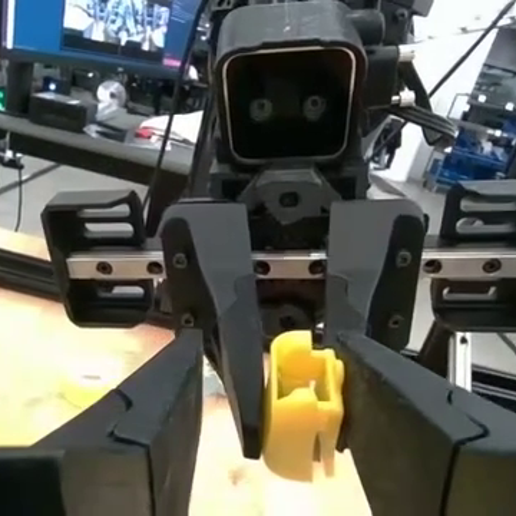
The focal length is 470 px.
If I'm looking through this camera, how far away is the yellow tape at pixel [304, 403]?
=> 9.1 cm
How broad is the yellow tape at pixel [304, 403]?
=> 1.6 cm
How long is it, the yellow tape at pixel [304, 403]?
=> 3.3 cm
